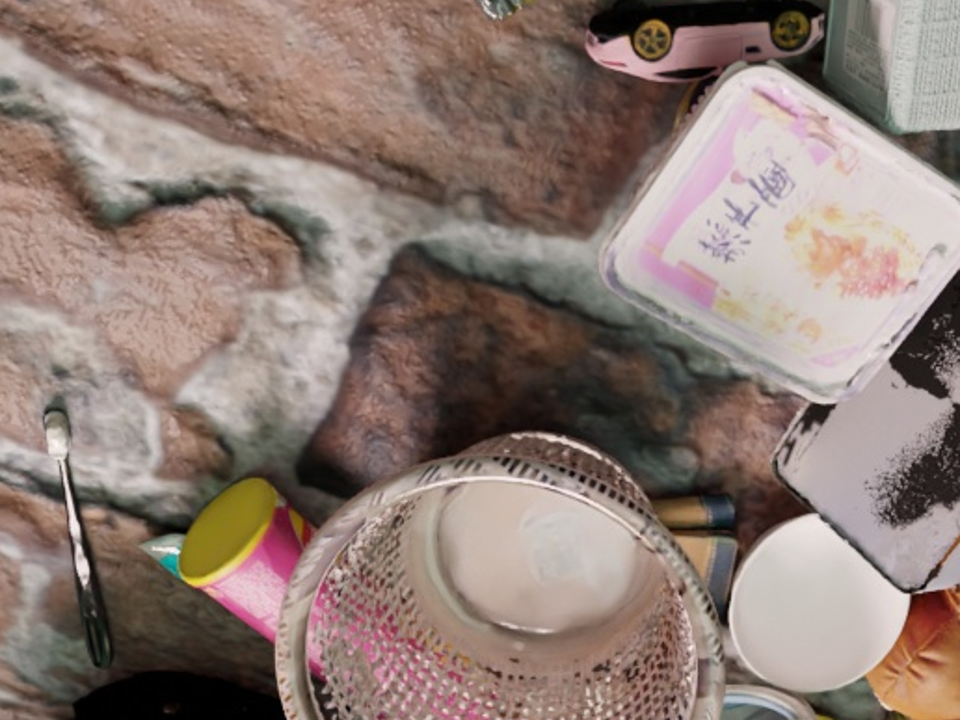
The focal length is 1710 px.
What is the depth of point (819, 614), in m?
1.049
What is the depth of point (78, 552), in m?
0.968
